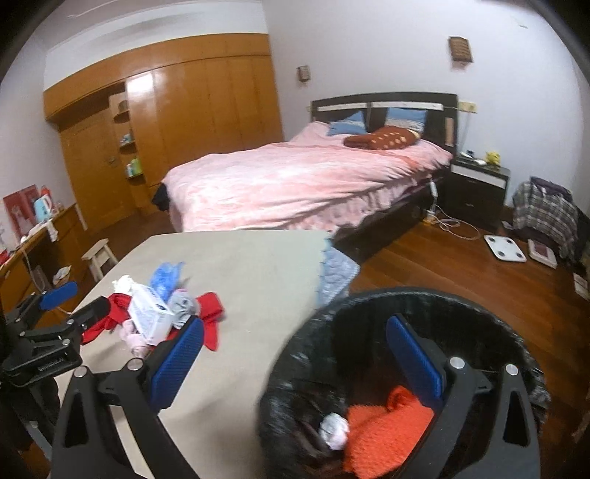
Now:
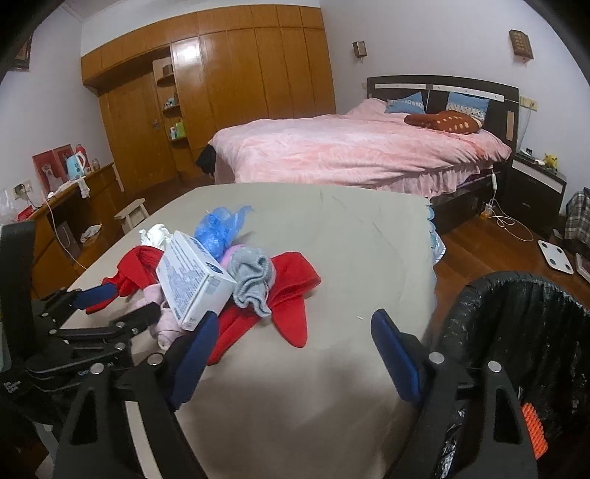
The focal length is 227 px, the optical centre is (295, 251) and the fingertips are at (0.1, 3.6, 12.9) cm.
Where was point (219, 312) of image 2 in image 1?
[168, 332]
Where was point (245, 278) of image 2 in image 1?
[177, 312]
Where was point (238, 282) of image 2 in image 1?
[175, 314]
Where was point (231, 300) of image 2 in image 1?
[172, 325]
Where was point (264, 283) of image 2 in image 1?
[189, 315]
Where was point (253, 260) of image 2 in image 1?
[180, 301]
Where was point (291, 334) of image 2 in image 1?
[208, 344]
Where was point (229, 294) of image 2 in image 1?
[171, 322]
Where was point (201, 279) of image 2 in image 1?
[154, 314]
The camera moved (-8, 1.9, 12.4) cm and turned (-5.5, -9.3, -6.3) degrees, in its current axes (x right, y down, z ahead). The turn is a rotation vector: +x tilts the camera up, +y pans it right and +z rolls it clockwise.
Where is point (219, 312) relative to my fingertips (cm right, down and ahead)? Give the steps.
Match in image 1: (168, 332)
Lens distortion: too large to triangulate
Estimated depth ≈ 17.7 cm
Right of the camera ≈ -6.3 cm
Down from the camera ≈ 5.1 cm
Offset = (right, down, depth) - fingertips = (-6.3, 5.1, 17.7) - (0.1, 3.6, 12.9) = (-6.4, 1.5, 4.8) cm
Would the fingertips close on that exact spot? no
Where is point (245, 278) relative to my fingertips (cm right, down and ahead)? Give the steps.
Match in image 1: (177, 312)
Lens distortion: too large to triangulate
Estimated depth ≈ 17.4 cm
Right of the camera = (x - centre x) × depth / focal length = (245 - 295) × 17.4 / 227 = -3.8 cm
Down from the camera = (y - centre y) × depth / focal length = (278 - 251) × 17.4 / 227 = 2.1 cm
Offset = (right, down, depth) - fingertips = (-3.8, 2.1, 17.4) - (0.1, 3.6, 12.9) = (-3.9, -1.5, 4.5) cm
Would the fingertips close on that exact spot? no
